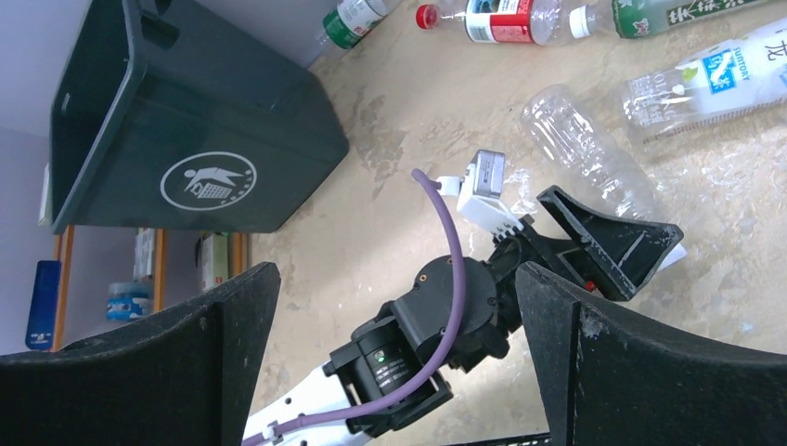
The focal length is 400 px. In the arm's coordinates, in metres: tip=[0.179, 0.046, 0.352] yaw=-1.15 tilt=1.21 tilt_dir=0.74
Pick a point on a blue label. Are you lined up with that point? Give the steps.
Blue label: pixel (719, 64)
Going straight down, the gripper lands at: (615, 294)
Error right in the image ≈ 0.112 m
Error up in the image ≈ 0.181 m
Image right, in the arm's axes = (cos(yaw), sin(yaw)) = (cos(-1.15), sin(-1.15)) = (0.408, -0.913)
Image up, in the arm's axes = (-sin(yaw), cos(yaw)) = (0.913, 0.408)
Move = error right · image right + error up · image up = 0.112 · (0.408, -0.913) + 0.181 · (0.913, 0.408) = (0.211, -0.028) m
Target = tip + move = (0.179, 0.046) + (0.211, -0.028) = (0.390, 0.018) m
Distance to move = √(0.211² + (-0.028)²) = 0.213 m
Lined up (within 0.02 m)? 0.213 ≥ 0.02, so no
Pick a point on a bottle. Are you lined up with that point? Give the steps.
Bottle: pixel (493, 20)
Going straight down, the gripper lands at: (615, 294)
Error right in the image ≈ -0.083 m
Error up in the image ≈ 0.321 m
Image right, in the arm's axes = (cos(yaw), sin(yaw)) = (cos(-1.15), sin(-1.15)) = (0.408, -0.913)
Image up, in the arm's axes = (-sin(yaw), cos(yaw)) = (0.913, 0.408)
Move = error right · image right + error up · image up = -0.083 · (0.408, -0.913) + 0.321 · (0.913, 0.408) = (0.259, 0.207) m
Target = tip + move = (0.179, 0.046) + (0.259, 0.207) = (0.438, 0.253) m
Distance to move = √(0.259² + 0.207²) = 0.332 m
Lined up (within 0.02 m)? 0.332 ≥ 0.02, so no
